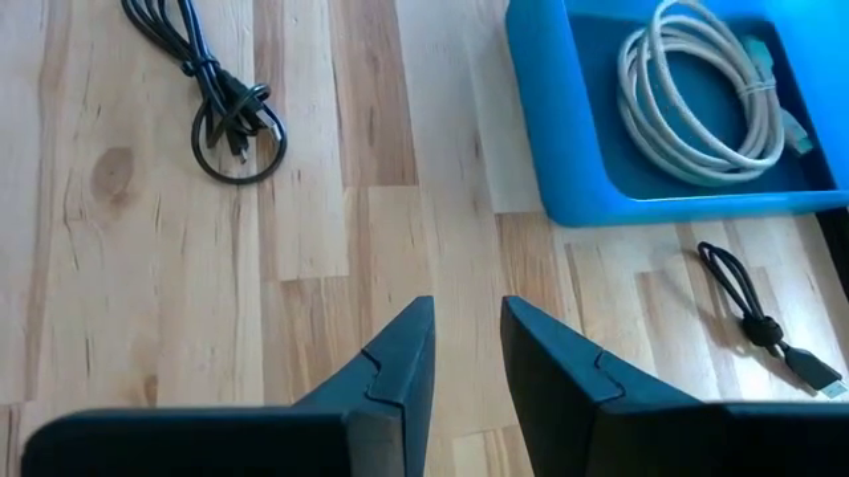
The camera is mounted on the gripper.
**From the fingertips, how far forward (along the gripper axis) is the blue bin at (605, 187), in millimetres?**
110 mm more.

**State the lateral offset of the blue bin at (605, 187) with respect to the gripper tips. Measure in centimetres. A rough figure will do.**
Approximately 7 cm right.

